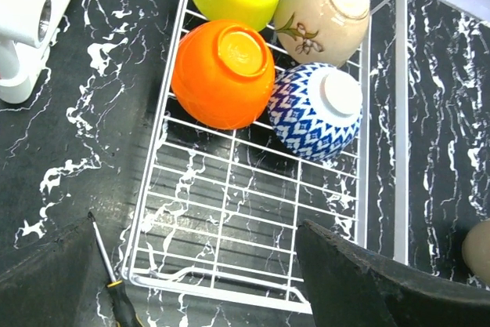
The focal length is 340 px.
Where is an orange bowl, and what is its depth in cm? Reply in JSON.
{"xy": [223, 78], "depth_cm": 31.4}
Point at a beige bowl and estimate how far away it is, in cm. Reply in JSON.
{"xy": [322, 22], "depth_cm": 36.8}
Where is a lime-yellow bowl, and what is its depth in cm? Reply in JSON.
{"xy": [253, 15], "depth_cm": 36.7}
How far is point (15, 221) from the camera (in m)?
0.32
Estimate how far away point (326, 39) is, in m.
0.38
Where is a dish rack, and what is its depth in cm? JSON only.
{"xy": [229, 191], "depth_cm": 39.7}
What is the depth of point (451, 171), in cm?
53.2
